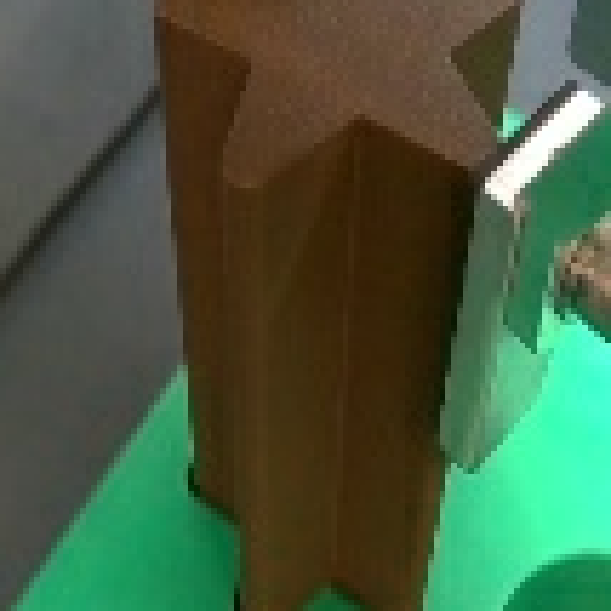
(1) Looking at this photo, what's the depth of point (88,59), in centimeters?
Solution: about 32.0 centimeters
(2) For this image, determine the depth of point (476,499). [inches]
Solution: about 7.5 inches
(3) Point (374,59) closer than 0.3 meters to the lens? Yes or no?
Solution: yes
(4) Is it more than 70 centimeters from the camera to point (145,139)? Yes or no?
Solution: no
